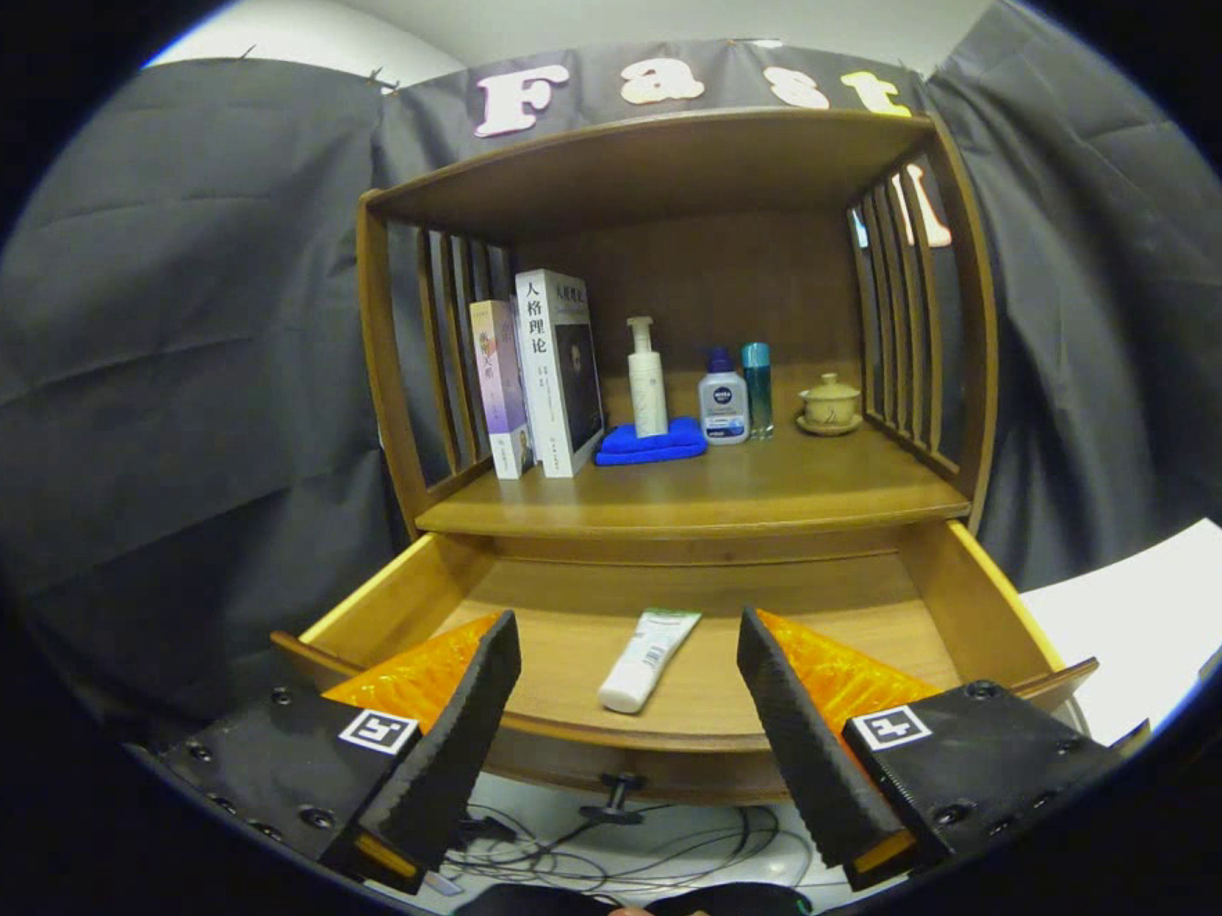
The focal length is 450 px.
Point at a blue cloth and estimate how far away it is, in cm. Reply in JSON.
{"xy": [628, 449], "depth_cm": 54.3}
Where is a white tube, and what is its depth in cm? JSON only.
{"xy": [664, 625], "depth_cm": 36.3}
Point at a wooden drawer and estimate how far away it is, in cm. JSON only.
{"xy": [898, 591], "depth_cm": 36.8}
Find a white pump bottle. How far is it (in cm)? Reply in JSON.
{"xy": [646, 362], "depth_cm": 57.8}
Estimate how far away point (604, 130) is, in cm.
30.0
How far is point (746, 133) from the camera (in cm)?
31.1
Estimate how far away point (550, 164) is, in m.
0.355
